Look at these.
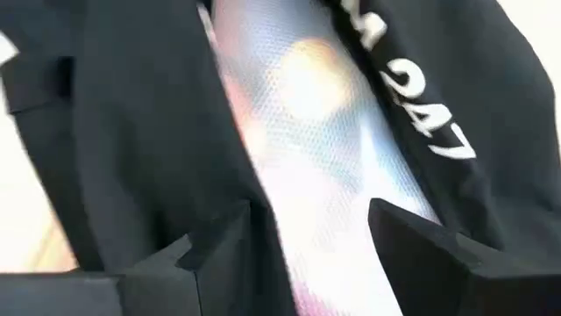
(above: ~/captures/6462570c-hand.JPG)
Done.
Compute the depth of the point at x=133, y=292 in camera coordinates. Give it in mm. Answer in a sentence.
The depth of the point at x=133, y=292 is 37 mm.
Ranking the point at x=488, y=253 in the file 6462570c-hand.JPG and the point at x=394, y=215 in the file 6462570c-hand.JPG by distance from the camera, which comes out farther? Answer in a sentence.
From the camera's viewpoint, the farther of the point at x=488, y=253 in the file 6462570c-hand.JPG and the point at x=394, y=215 in the file 6462570c-hand.JPG is the point at x=394, y=215 in the file 6462570c-hand.JPG.
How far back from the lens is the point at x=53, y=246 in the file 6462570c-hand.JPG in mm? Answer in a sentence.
From the lens, the point at x=53, y=246 in the file 6462570c-hand.JPG is about 212 mm away.
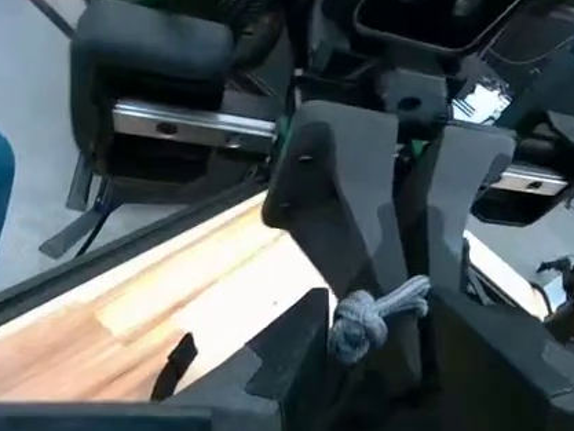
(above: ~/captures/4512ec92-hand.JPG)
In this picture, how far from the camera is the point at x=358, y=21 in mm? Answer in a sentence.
Relative to the camera, the point at x=358, y=21 sits at a depth of 136 mm.
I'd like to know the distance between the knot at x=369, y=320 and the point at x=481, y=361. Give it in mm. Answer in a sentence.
From the knot at x=369, y=320 to the point at x=481, y=361 it is 27 mm.
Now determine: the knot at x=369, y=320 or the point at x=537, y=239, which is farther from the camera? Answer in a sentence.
When the knot at x=369, y=320 and the point at x=537, y=239 are compared by camera distance, the farther is the point at x=537, y=239.
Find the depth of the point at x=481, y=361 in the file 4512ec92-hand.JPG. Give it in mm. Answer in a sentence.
Along the camera's viewing axis, the point at x=481, y=361 in the file 4512ec92-hand.JPG is 74 mm out.
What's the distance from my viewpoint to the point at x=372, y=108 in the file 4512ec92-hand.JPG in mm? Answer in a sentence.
From the lens, the point at x=372, y=108 in the file 4512ec92-hand.JPG is about 148 mm away.
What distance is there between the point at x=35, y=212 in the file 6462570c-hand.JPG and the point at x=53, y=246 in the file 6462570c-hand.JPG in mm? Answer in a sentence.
Measured in 3D, the distance from the point at x=35, y=212 in the file 6462570c-hand.JPG to the point at x=53, y=246 in the file 6462570c-hand.JPG is 29 mm.
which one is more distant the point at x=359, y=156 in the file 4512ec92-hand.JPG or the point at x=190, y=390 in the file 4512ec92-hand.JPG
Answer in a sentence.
In terms of distance to the camera, between the point at x=359, y=156 in the file 4512ec92-hand.JPG and the point at x=190, y=390 in the file 4512ec92-hand.JPG the larger belongs to the point at x=359, y=156 in the file 4512ec92-hand.JPG.
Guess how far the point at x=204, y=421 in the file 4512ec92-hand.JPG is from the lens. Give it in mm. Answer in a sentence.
The depth of the point at x=204, y=421 in the file 4512ec92-hand.JPG is 35 mm.
